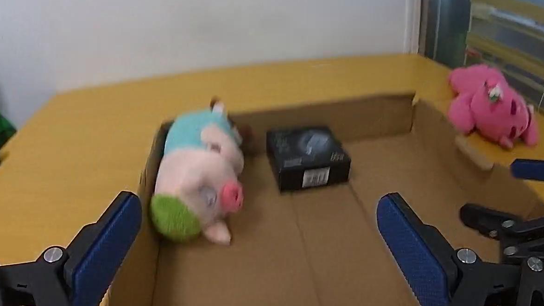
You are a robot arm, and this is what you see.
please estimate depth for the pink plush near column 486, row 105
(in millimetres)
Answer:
About 415 millimetres.
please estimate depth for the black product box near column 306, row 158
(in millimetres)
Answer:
About 372 millimetres.
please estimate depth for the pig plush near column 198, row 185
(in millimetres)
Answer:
About 286 millimetres.
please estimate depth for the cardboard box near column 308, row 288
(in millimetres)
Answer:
About 242 millimetres.
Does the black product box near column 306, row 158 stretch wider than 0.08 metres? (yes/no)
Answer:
Yes.
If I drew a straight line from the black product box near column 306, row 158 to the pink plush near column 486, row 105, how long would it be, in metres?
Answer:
About 0.380 metres.
